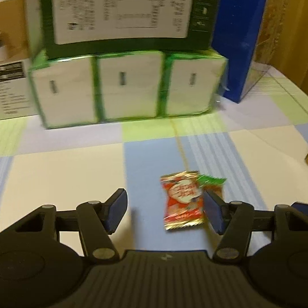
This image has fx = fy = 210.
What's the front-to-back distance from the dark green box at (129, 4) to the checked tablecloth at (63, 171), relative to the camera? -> Looks like 4.4 cm.
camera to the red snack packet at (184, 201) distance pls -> The depth is 18.8 cm.
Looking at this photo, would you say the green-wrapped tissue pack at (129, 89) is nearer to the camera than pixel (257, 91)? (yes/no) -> Yes
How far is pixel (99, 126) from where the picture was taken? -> Close to 27.9 cm.
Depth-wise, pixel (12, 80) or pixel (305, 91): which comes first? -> It's pixel (12, 80).
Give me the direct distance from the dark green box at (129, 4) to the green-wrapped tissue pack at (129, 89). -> ~10.6 cm
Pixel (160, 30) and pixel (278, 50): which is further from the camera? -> My answer is pixel (278, 50).
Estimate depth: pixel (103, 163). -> About 23.7 cm.
